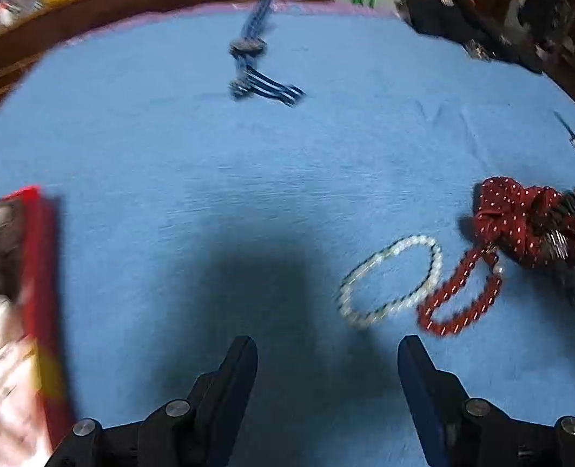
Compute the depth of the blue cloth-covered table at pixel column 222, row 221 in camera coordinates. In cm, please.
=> 20.0 centimetres.
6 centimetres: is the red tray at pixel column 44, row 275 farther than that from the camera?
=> Yep.
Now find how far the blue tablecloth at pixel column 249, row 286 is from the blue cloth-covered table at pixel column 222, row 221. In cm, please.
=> 4.8 centimetres.
